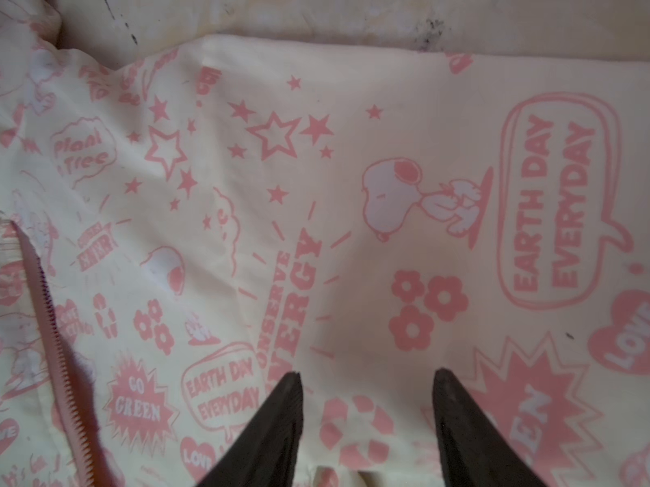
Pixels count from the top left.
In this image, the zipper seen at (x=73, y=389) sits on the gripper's left.
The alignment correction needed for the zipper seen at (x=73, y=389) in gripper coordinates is 0.21 m to the left and 0.09 m down.
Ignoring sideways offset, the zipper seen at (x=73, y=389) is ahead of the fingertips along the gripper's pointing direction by 0.06 m.
